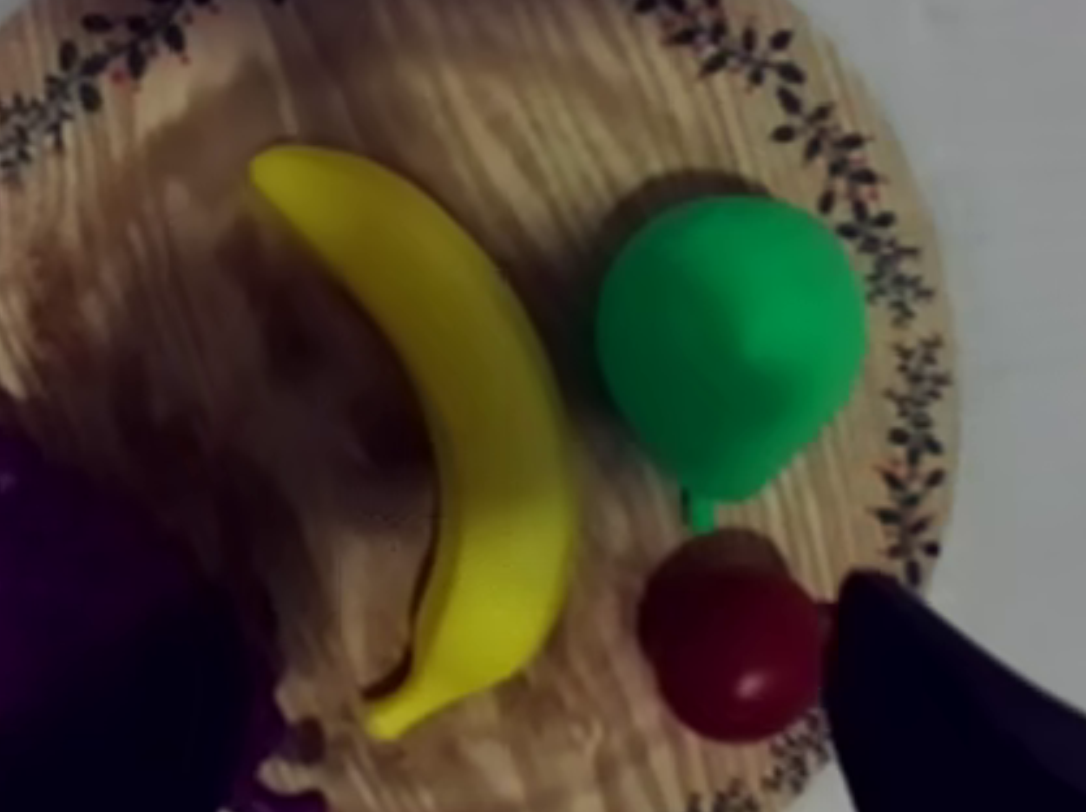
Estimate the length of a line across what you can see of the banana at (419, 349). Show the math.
True size ≈ 12.5 cm
Edge pixels: (381, 167), (489, 684)
Size in the image = √((489 - 381)² + (684 - 167)²) = 528 px
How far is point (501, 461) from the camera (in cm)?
22.4
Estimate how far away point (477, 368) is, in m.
0.219
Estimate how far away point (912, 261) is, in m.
0.275
